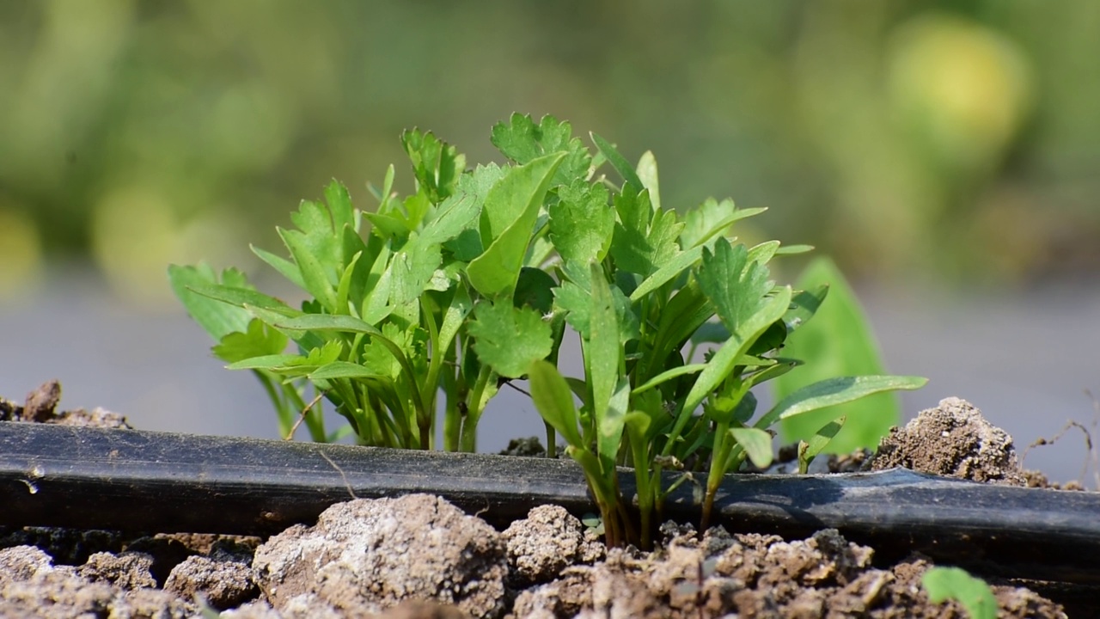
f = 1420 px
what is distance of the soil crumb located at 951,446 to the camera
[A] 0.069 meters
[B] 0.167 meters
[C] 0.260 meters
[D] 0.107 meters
C
